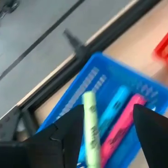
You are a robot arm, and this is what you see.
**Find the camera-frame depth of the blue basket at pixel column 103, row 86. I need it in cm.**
Maybe 23.0 cm.

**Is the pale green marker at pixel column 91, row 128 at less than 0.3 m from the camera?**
yep

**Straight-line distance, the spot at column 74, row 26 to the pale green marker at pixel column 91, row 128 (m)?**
About 1.625 m apart.

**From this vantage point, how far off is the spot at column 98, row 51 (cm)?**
It's roughly 26.7 cm from the lens.

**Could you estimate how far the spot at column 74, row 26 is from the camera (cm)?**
Depth: 166.3 cm.

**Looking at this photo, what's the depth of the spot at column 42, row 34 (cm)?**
Estimated at 187.7 cm.

